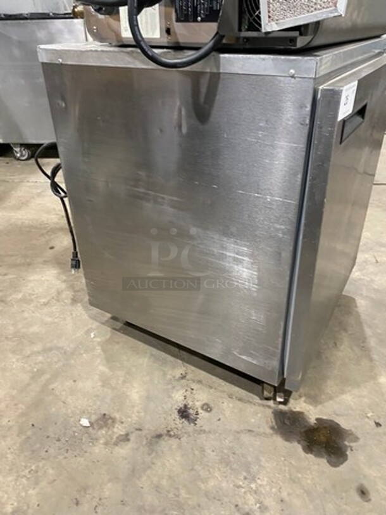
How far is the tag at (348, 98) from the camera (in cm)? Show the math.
Edges: (356, 80), (338, 121)
True span ~ 7.6 cm
Apparent span = sqrt((356 - 338)**2 + (121 - 80)**2) = 45 px
Focal length ~ 390 px
Distance from the camera = focal length * true span / apparent span = 390 * 7.6 / 45 = 65.9 cm
